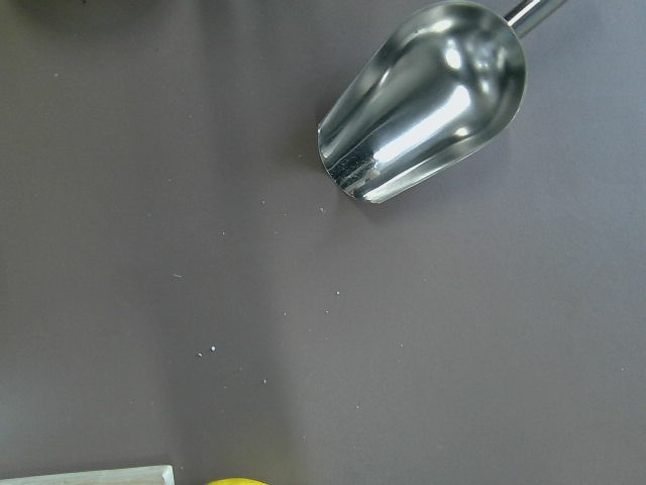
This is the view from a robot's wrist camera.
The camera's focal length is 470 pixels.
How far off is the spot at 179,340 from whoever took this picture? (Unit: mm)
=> 350 mm
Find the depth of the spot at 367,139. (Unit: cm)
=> 32.6 cm
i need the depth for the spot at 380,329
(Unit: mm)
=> 347 mm
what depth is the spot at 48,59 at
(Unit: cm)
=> 34.7 cm
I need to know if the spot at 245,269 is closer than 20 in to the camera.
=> Yes
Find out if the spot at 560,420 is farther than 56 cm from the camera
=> No
